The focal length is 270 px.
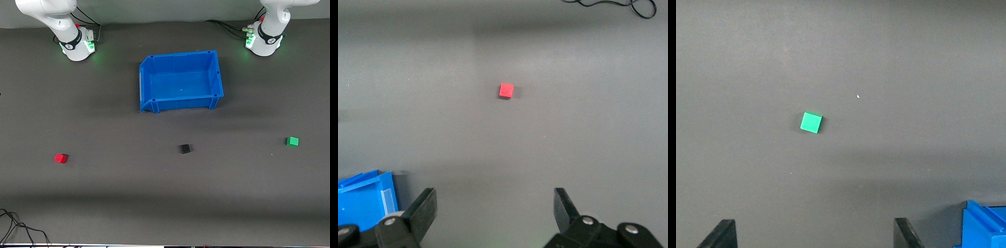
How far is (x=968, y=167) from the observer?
609 mm

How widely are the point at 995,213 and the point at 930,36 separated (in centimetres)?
38.7

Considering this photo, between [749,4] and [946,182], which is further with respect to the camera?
[946,182]

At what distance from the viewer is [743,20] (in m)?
0.556

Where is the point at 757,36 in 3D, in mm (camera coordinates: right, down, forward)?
(-174, -181, 561)

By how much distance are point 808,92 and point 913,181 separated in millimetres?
308

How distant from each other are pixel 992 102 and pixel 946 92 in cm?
10.2

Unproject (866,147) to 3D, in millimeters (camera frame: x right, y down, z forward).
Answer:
(55, 51, 597)

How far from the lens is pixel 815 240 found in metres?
0.624

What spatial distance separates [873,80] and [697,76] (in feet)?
1.228

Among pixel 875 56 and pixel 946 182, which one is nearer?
pixel 875 56

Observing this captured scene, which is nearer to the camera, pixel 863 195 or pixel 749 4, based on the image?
pixel 749 4

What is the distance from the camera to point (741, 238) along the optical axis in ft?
2.030

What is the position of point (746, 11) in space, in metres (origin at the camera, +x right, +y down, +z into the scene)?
(-0.193, -0.230, 0.554)

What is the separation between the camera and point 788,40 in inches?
22.20

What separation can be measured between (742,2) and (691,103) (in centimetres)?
24.0

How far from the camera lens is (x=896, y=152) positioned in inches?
23.65

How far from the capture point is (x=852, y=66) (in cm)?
57.4

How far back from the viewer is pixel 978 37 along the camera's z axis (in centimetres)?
57.2

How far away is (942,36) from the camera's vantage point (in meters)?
0.570

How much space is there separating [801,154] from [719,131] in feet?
0.611
